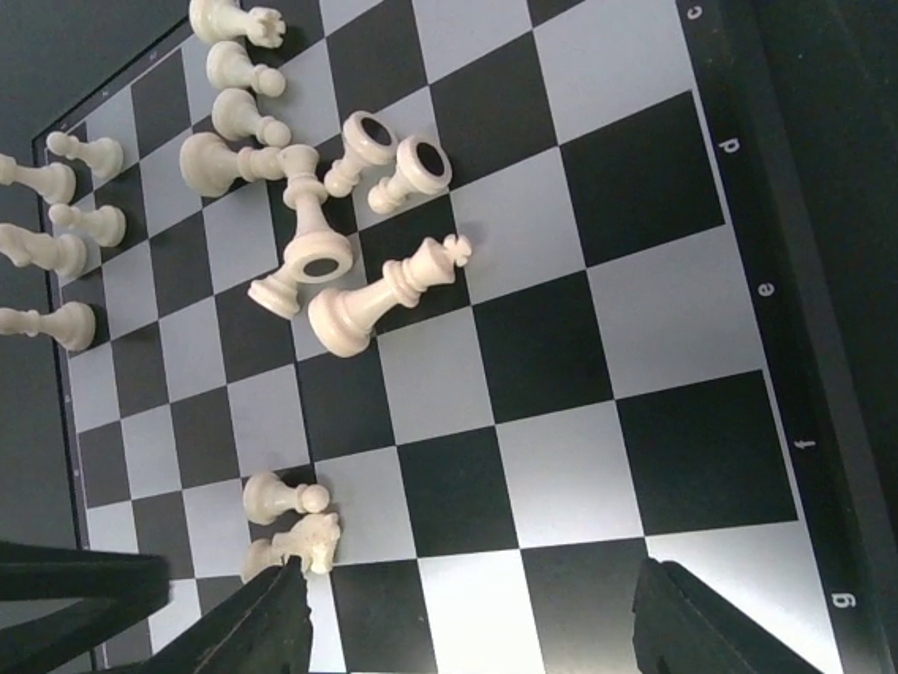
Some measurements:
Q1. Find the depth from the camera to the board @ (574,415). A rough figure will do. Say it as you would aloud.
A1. one hundred forty-seven millimetres

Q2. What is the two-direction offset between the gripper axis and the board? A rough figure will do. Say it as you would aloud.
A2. right by twenty-five millimetres / up by zero millimetres

